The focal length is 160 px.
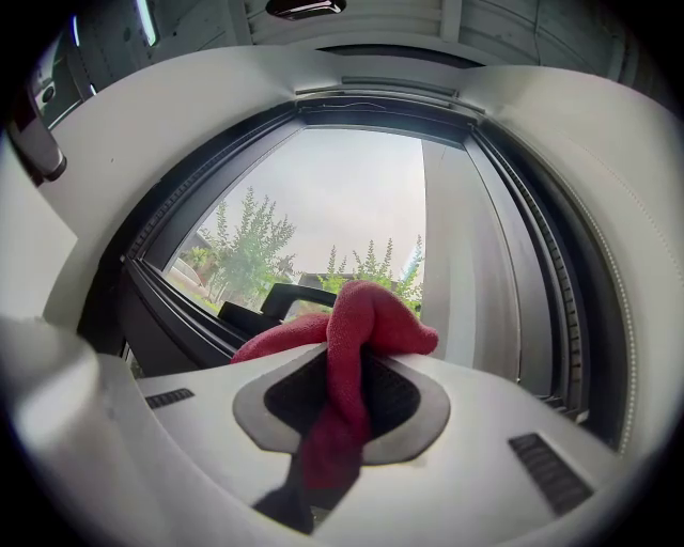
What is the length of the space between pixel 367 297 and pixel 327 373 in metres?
0.052

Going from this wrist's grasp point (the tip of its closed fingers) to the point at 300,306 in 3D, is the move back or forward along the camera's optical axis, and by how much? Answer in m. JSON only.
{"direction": "forward", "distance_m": 0.049}

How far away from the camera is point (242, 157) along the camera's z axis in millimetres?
346

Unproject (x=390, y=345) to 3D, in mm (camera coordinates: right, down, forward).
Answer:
(27, 47, 91)

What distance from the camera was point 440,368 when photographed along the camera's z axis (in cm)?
6.1

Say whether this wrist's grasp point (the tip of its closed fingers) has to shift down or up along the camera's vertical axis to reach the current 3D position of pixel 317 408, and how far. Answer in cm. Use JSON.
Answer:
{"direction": "down", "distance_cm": 3.2}

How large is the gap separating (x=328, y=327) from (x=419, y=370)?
5.7cm

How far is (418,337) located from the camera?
0.091 metres

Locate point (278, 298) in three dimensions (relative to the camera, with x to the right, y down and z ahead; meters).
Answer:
(-0.069, 0.030, 0.156)

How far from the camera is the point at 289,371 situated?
0.204ft

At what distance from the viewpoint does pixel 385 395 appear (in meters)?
0.071

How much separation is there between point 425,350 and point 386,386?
0.114 feet

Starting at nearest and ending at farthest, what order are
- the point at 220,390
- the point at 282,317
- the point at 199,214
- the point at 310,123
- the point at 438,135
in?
1. the point at 220,390
2. the point at 282,317
3. the point at 199,214
4. the point at 438,135
5. the point at 310,123

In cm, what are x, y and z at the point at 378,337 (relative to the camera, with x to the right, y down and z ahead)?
(2.0, 4.2, 9.4)

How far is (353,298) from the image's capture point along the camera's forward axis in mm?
100

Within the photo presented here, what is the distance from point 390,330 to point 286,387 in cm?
6.6

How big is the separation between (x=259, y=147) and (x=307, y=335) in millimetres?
558

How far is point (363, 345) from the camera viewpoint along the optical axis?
0.309 ft

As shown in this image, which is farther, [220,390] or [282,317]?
[282,317]

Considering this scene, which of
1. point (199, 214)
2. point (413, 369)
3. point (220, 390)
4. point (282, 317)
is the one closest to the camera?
point (220, 390)

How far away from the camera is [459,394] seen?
4.1cm

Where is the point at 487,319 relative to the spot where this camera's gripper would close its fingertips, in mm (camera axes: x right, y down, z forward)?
(272, 42, 130)

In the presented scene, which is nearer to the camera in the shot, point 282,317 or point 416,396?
point 416,396

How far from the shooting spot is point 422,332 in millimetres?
93

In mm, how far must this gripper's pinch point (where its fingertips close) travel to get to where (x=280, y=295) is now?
83

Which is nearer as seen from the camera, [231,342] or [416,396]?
[416,396]

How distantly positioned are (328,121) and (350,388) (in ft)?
2.620
